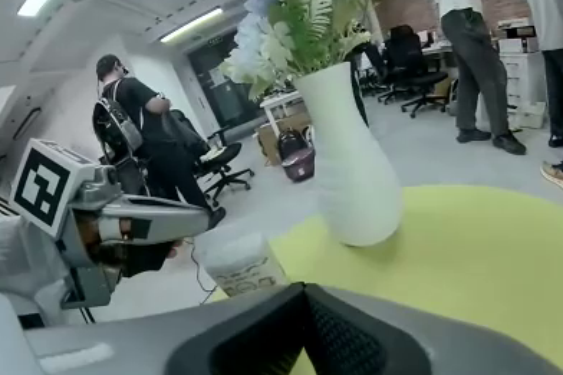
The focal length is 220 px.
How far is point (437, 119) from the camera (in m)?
2.160
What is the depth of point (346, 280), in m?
0.219
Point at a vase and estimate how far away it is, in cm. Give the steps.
Position in the image: (359, 200)
Opposite edges: (314, 167), (380, 146)
Span in the image = √((380 - 314)² + (167 - 146)²) = 69 px
Real span ≈ 7.2 cm
Distance = focal length · real span / span in the image = 220 · 7.2 / 69 = 23.0 cm
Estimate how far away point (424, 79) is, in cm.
225.6
